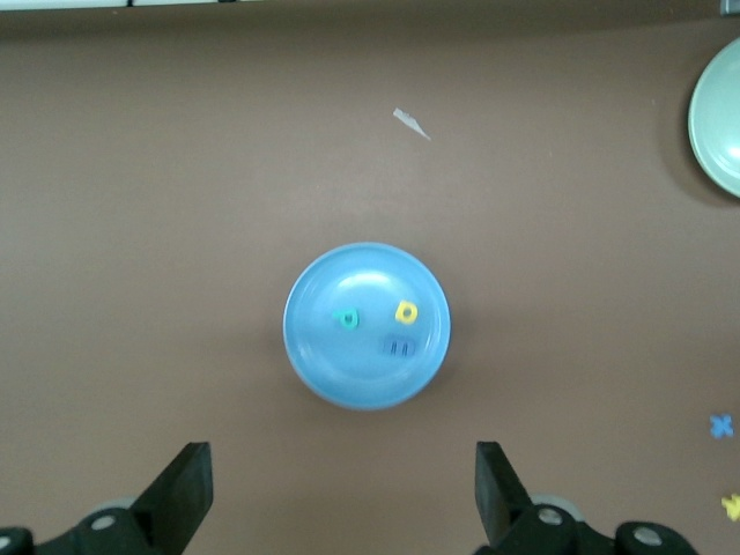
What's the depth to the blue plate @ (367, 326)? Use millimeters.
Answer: I'd say 549 millimeters.
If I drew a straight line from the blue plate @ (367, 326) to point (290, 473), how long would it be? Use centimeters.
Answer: Straight line: 21.5 centimeters.
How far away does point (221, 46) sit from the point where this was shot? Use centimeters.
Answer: Roughly 53.1 centimeters.
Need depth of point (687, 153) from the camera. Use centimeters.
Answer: About 54.4 centimeters from the camera.
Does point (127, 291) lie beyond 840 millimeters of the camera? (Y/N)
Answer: N.
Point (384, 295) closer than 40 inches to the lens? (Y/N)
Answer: Y.
